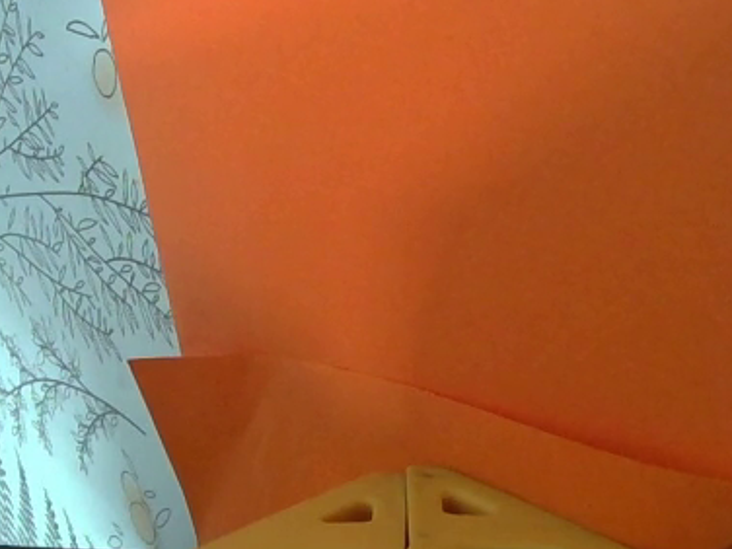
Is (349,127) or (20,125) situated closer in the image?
(349,127)

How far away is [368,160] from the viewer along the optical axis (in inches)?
3.40

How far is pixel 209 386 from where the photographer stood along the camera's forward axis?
124 mm

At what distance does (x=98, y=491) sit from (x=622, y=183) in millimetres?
156

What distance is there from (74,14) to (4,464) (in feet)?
0.525

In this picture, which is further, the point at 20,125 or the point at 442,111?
the point at 20,125

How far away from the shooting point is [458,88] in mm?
74

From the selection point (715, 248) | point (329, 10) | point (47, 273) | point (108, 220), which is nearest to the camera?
point (715, 248)

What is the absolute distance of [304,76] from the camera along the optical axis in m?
0.091

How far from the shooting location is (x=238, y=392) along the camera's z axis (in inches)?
4.70

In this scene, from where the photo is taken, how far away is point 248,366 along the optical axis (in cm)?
11.6

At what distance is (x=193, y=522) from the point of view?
140 millimetres

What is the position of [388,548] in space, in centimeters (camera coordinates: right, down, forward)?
(0.2, 2.6, 7.4)

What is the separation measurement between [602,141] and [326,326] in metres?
0.048

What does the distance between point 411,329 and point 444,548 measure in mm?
25

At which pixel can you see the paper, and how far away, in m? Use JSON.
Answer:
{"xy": [462, 57], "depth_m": 0.073}

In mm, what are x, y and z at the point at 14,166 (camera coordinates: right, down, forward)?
(-76, -24, 169)

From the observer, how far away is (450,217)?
0.261ft
